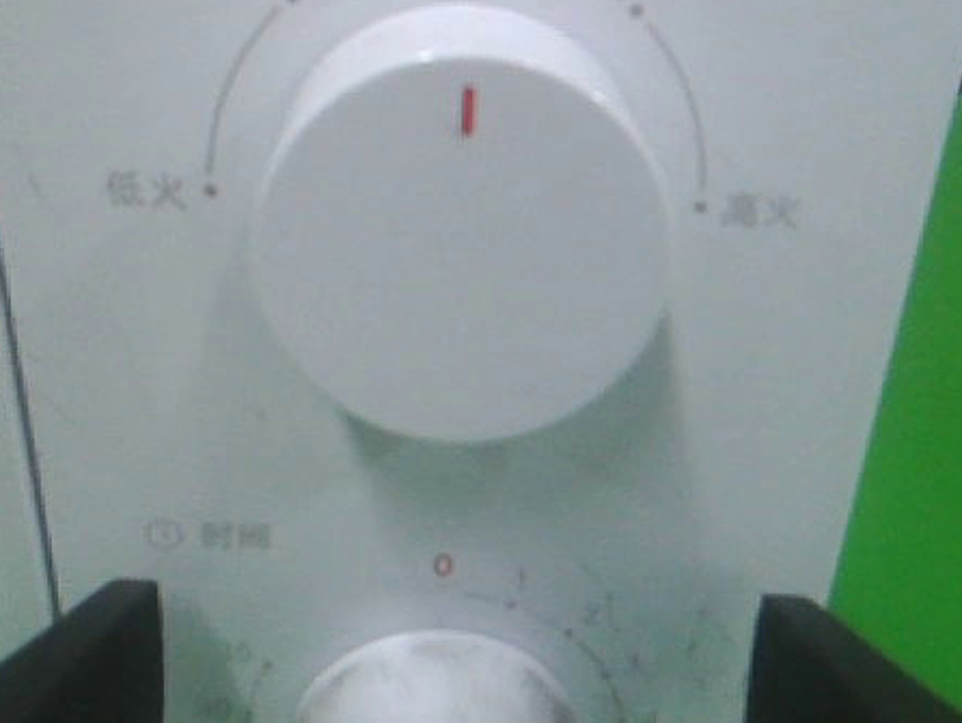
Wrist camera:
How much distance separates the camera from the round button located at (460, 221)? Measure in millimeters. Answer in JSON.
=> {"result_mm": 90}
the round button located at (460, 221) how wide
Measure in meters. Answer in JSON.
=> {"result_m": 0.035}
